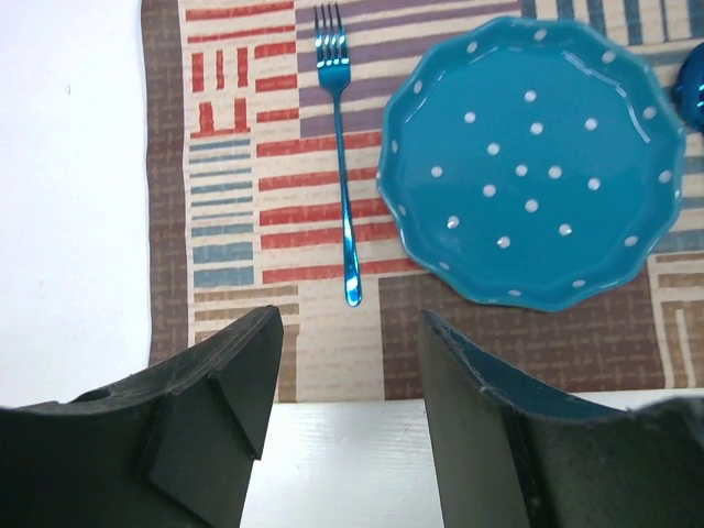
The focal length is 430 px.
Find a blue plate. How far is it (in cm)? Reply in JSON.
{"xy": [531, 164], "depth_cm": 29.3}
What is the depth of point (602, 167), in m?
0.288
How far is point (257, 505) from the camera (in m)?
0.299
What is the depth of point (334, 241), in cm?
30.9
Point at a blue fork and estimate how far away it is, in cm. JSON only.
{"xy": [331, 43], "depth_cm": 31.2}
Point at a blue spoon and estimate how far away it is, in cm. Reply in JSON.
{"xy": [688, 94], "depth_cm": 28.6}
